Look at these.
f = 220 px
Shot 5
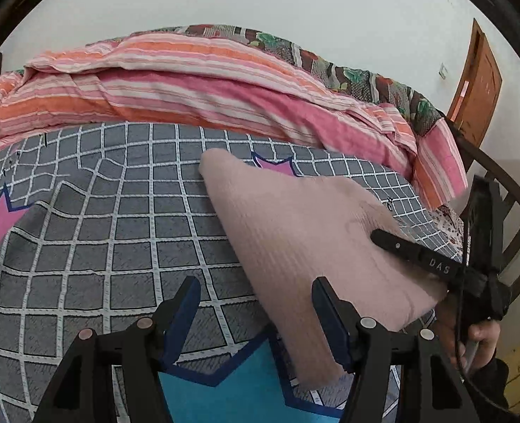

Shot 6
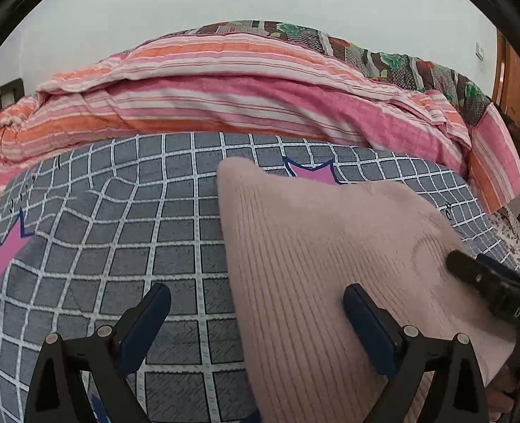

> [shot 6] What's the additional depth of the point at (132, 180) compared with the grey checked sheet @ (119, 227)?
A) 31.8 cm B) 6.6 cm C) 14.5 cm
B
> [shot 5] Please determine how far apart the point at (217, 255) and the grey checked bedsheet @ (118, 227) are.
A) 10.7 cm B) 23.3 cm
A
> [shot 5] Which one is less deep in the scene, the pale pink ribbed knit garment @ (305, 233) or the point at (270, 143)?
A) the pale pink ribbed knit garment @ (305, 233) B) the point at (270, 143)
A
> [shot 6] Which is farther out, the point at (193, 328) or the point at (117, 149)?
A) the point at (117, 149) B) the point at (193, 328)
A
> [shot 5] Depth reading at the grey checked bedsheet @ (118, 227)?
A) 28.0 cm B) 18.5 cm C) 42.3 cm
B
